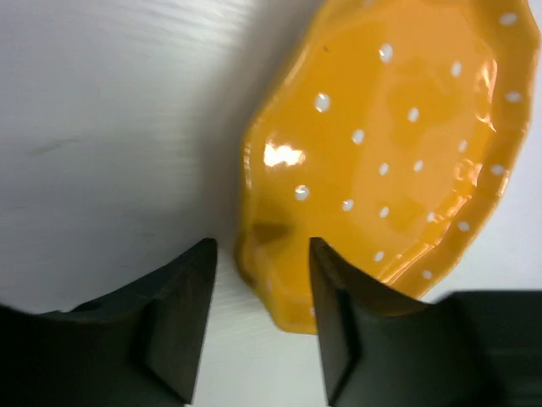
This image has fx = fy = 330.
The plate near 389,143 appears at a camera distance of 16.9 cm.
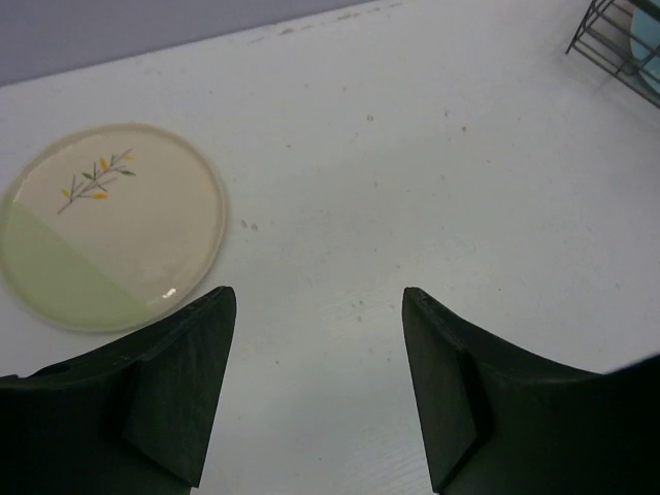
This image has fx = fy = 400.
The light-green segment near 64,277 appears at a camera distance of 36.2 cm.
